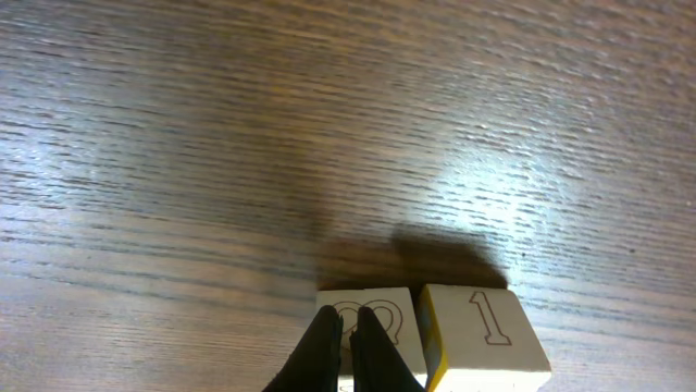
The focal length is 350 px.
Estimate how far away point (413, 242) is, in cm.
10.6
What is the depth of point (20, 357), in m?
0.136
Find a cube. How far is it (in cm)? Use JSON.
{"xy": [482, 346], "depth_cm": 9.8}
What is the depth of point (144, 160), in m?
0.086
